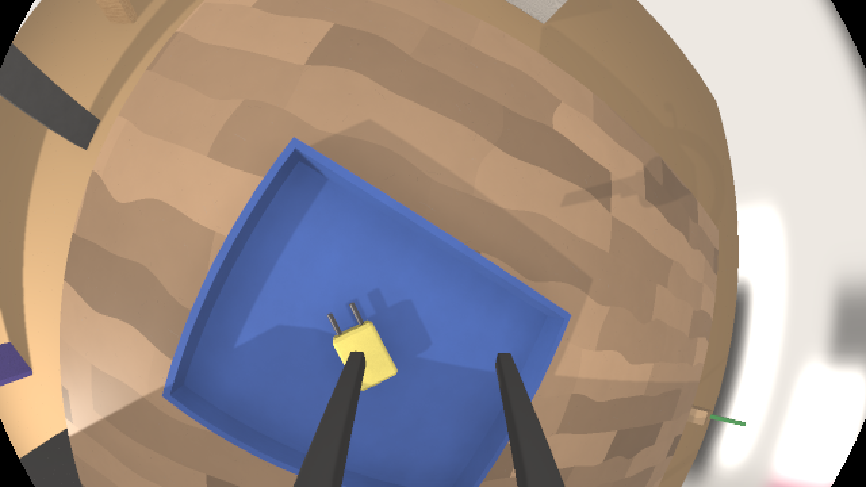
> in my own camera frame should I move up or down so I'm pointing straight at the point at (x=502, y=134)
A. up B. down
A.
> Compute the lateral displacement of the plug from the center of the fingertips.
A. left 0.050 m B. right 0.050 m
A.
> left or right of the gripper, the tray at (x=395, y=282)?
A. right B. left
B.
